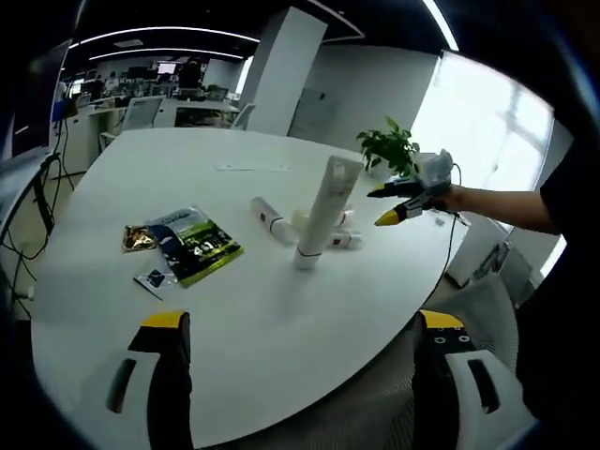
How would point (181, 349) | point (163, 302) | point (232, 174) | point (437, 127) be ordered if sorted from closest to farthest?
point (181, 349) < point (163, 302) < point (232, 174) < point (437, 127)

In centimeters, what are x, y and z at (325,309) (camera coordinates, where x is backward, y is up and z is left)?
(-27.0, -12.5, -3.2)

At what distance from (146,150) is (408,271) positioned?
89.2 centimetres

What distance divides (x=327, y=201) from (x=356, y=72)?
351.5cm

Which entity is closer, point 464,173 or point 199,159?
point 199,159

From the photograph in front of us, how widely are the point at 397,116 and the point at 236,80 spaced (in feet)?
16.142

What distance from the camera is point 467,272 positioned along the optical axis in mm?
1733

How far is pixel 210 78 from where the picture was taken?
4047 millimetres

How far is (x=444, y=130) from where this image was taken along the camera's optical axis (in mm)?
1786

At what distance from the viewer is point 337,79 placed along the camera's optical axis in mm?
2838

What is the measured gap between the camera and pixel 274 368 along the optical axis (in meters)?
0.178

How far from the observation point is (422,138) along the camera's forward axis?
2047 mm

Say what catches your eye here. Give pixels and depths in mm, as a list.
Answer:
- tall white tube (319, 223): 274 mm
- small dark sachet (153, 278): 207 mm
- white table (234, 320): 213 mm
- potted plant (389, 147): 923 mm
- gold sachet (139, 238): 241 mm
- green packet (195, 247): 276 mm

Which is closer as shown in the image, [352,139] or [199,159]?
[199,159]

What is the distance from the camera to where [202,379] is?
13.8 centimetres

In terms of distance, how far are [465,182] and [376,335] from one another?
2.402 metres

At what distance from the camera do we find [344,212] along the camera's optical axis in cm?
46.7

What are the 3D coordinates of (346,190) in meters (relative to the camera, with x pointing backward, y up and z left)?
(-0.258, 0.045, -0.057)
